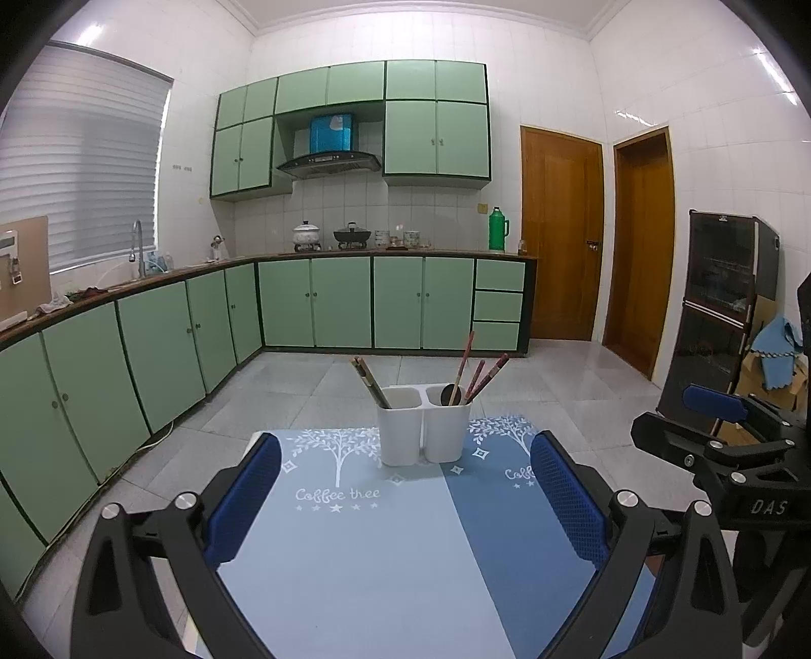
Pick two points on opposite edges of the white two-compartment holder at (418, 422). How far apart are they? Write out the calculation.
Physical size ≈ 14.4 cm
Opposite edges: (378, 427), (468, 422)
Apparent size = sqrt((468 - 378)^2 + (427 - 422)^2) = 90 px
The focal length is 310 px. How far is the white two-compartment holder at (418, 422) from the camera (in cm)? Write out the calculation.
Depth = focal length * physical size / apparent size = 310 * 14.4 / 90 = 49.6 cm
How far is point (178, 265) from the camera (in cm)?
186.5
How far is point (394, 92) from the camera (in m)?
1.77
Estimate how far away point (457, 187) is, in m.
2.41
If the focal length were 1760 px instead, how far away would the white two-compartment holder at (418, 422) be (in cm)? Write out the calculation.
Depth = focal length * physical size / apparent size = 1760 * 14.4 / 90 = 281.6 cm
